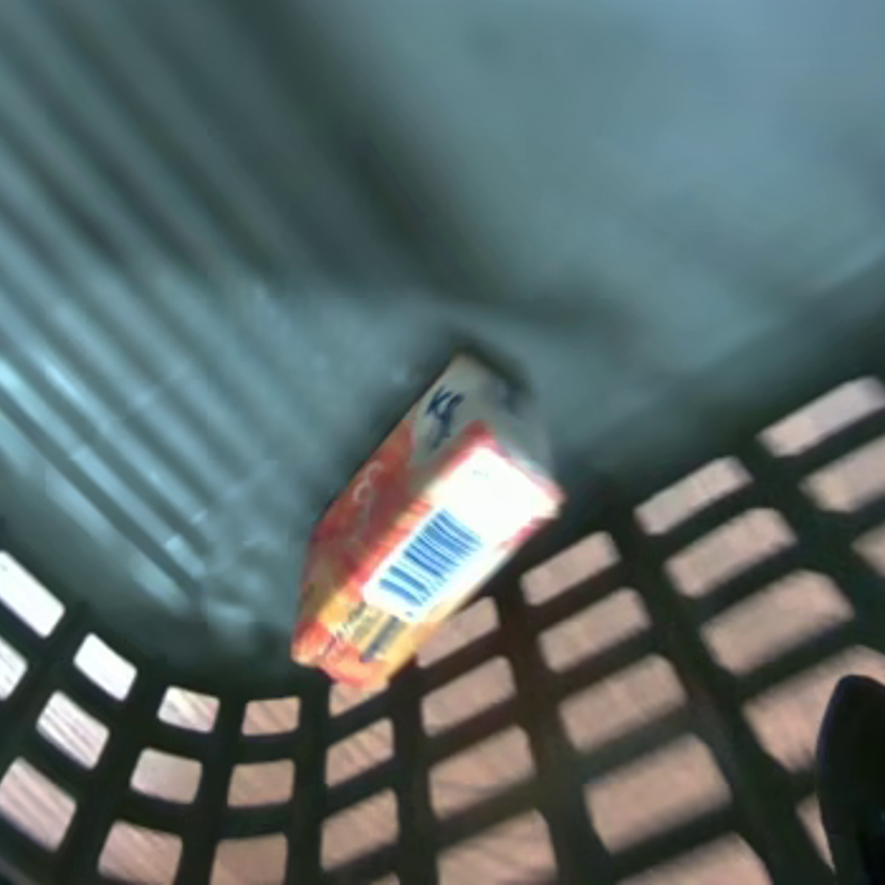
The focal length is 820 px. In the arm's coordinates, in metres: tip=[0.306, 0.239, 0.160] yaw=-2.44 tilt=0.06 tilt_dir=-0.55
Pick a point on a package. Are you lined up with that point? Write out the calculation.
Package: pixel (451, 496)
Spot straight below the gripper: (382, 354)
Error right in the image ≈ 0.016 m
Error up in the image ≈ -0.016 m
Image right, in the arm's axes = (cos(yaw), sin(yaw)) = (cos(-2.44), sin(-2.44)) = (-0.764, -0.645)
Image up, in the arm's axes = (-sin(yaw), cos(yaw)) = (0.645, -0.764)
Move = error right * image right + error up * image up = 0.016 * (-0.764, -0.645) + (-0.016) * (0.645, -0.764) = (-0.023, 0.002) m
Goal = tip + move = (0.306, 0.239) + (-0.023, 0.002) = (0.283, 0.241) m
Distance to move = sqrt((-0.023)^2 + 0.002^2) = 0.023 m
Lined up (within 0.02 m)? 0.023 >= 0.02, so no
